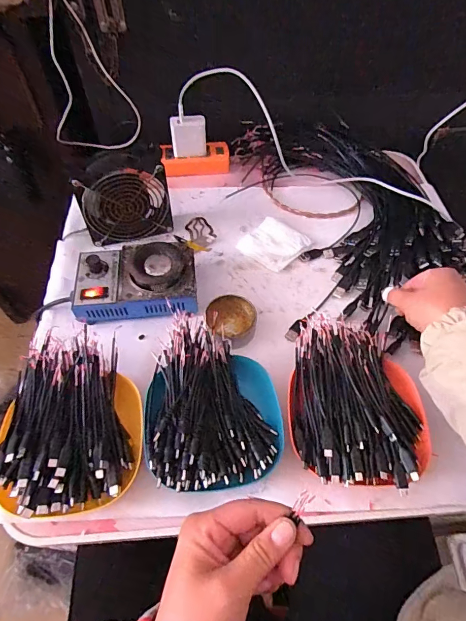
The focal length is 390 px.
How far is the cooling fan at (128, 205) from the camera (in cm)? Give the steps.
Edge pixels: (81, 213), (168, 193)
Real size ~ 12.6 cm
Apparent size = sqrt((168 - 81)**2 + (213 - 193)**2) = 89 px
Depth = focal length * real size / apparent size = 390 * 12.6 / 89 = 55.2 cm
